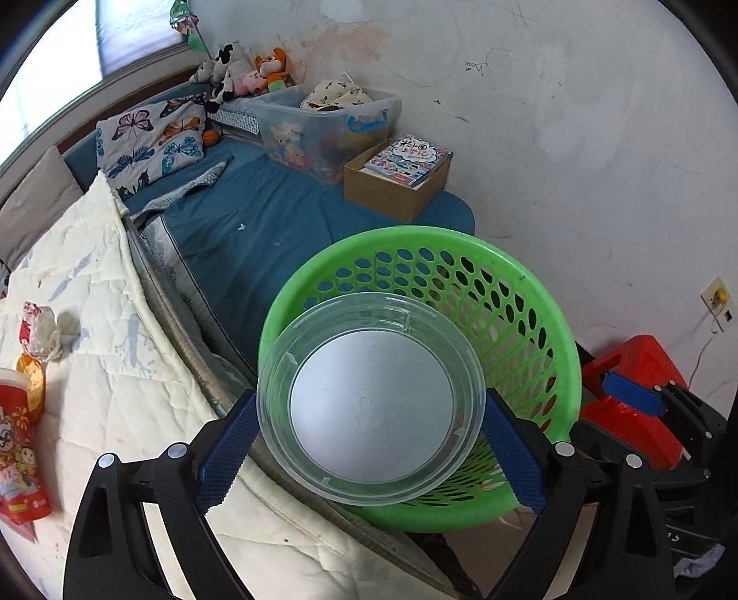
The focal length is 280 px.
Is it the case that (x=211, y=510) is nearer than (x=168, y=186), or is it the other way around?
(x=211, y=510)

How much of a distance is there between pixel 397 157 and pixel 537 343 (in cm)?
67.8

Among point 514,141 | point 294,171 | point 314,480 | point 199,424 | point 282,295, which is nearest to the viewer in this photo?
point 314,480

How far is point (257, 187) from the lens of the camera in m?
0.772

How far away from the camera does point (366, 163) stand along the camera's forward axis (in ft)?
2.353

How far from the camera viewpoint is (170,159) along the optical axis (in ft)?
2.853

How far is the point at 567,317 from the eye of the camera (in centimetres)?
76.1

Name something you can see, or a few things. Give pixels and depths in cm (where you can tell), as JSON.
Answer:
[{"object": "clear storage bin", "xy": [323, 129]}, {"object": "green perforated basket", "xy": [521, 296], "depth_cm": 25.9}, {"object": "red snack cup", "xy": [21, 453]}, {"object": "cream quilt", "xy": [116, 369]}, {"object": "blue mattress", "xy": [240, 236], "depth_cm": 65.4}, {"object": "clear round plastic container", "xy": [371, 399]}]

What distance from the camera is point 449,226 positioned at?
2.340 ft

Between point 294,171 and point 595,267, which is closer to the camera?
point 595,267

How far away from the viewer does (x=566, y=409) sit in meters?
0.180

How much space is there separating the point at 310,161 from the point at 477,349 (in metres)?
0.704

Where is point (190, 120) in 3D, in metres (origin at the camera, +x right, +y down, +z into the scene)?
(-0.841, -0.919, 0.915)

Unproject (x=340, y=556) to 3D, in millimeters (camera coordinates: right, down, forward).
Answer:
(-14, 120, 102)

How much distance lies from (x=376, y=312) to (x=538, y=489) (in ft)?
0.314

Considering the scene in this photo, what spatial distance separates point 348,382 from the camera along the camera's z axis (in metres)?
0.116

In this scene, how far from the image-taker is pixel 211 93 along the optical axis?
0.947m

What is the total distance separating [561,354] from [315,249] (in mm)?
543
